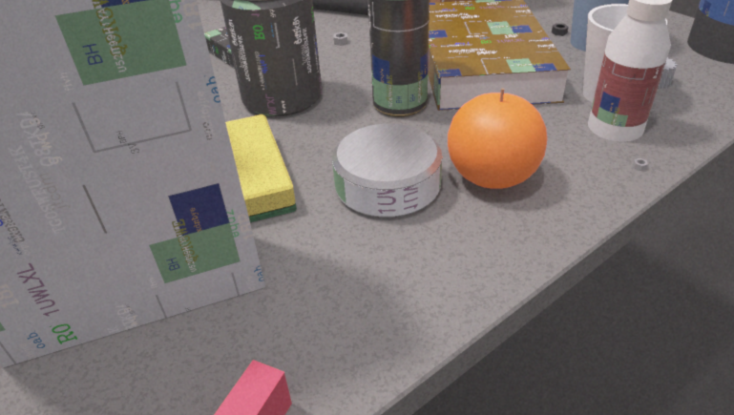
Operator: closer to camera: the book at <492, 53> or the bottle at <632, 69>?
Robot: That would be the bottle.
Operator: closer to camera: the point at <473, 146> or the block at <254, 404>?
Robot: That would be the block at <254, 404>.
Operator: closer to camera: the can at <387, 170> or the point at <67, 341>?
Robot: That would be the point at <67, 341>.
